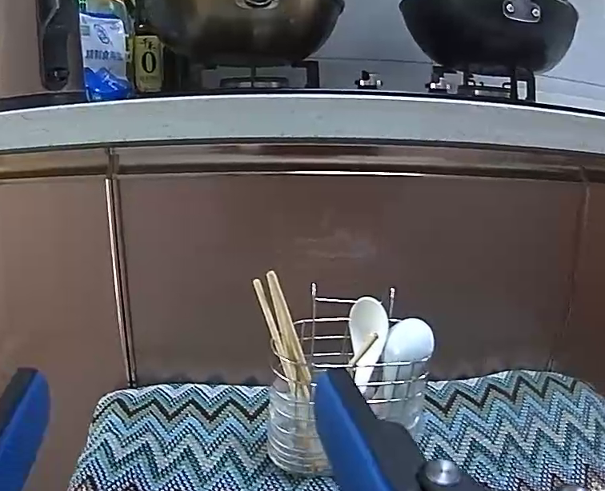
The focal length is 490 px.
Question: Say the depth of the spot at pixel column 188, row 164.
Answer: 0.51 meters

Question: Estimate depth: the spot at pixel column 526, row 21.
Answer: 0.62 meters

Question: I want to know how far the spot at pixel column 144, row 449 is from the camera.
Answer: 0.44 meters

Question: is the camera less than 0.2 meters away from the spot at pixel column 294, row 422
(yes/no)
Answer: no

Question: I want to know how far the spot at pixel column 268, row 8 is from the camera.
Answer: 0.62 meters

